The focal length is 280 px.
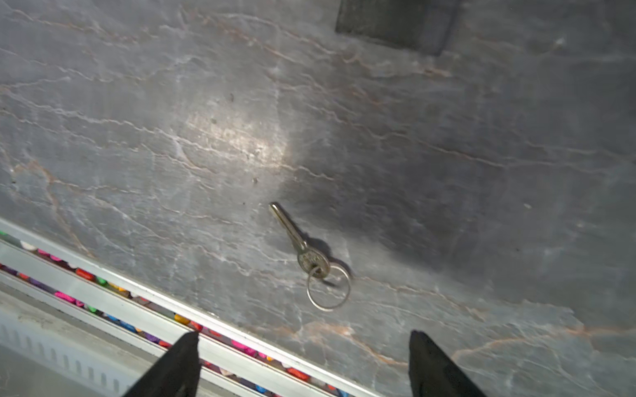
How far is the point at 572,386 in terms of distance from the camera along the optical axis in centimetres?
13.6

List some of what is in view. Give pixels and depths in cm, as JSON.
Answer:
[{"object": "loose key", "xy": [299, 242], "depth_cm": 12.8}]

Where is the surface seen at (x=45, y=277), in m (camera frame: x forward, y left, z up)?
(0.177, 0.182, -0.049)

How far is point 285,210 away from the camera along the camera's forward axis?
0.123 m

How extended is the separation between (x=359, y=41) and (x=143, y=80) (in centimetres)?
8.7

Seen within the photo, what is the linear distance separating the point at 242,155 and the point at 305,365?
0.400 ft

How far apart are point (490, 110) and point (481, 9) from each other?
0.029m

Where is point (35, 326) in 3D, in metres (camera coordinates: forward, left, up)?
(0.195, 0.206, -0.087)

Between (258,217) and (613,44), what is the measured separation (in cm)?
13.0

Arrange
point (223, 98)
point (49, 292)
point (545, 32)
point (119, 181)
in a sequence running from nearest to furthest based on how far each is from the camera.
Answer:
1. point (545, 32)
2. point (223, 98)
3. point (119, 181)
4. point (49, 292)

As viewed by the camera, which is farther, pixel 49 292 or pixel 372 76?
pixel 49 292

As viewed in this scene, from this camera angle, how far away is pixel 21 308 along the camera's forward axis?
189 millimetres

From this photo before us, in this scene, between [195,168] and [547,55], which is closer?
[547,55]

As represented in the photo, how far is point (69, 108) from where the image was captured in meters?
0.119

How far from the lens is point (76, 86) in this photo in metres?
0.115

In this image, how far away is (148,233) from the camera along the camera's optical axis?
0.142 metres

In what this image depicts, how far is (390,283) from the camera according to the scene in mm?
129

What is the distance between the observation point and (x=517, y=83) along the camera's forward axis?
0.090 meters
